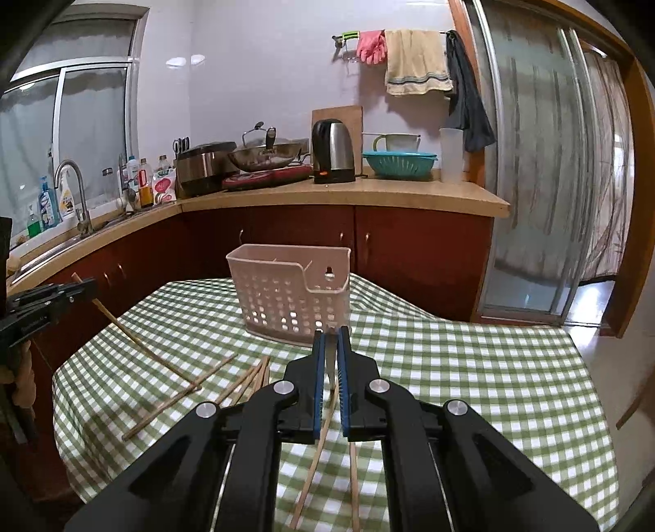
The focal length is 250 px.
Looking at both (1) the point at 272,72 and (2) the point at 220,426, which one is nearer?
(2) the point at 220,426

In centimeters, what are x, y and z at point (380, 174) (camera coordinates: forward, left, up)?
(90.2, -19.9, 38.9)

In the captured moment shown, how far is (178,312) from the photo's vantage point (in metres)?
0.496

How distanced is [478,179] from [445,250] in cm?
58.5

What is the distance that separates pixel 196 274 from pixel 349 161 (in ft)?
2.636

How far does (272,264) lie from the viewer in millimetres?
335

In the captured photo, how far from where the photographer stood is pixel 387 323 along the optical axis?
42.8 cm

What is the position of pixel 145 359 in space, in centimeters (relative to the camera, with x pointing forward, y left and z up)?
(35.2, 33.9, -15.4)

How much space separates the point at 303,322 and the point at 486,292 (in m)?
1.469

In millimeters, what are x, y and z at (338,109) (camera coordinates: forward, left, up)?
(1014, -43, 798)

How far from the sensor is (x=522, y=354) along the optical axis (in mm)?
310

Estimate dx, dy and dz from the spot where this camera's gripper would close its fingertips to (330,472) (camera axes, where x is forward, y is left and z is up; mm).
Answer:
(75, -1, -169)

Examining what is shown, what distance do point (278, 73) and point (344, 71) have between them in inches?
15.01

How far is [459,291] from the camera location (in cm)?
65.0

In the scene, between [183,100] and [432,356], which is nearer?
[432,356]

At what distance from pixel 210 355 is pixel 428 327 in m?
0.377

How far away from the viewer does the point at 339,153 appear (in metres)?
0.769

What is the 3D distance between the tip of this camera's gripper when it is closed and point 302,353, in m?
0.266

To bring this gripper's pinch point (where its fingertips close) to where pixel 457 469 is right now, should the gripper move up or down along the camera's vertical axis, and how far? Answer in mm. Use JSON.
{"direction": "down", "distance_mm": 16}

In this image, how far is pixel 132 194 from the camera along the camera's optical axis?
964 millimetres

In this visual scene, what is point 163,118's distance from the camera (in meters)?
1.125

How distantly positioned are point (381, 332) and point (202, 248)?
2.746ft

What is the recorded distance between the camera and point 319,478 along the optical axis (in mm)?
196

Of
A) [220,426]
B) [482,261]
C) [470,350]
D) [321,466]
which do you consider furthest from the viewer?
[482,261]

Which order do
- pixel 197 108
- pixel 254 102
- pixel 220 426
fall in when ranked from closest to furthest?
pixel 220 426 < pixel 254 102 < pixel 197 108

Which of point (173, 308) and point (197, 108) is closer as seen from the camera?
point (173, 308)

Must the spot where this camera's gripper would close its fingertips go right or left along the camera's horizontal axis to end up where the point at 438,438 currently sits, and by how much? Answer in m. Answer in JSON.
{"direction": "right", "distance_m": 0.034}
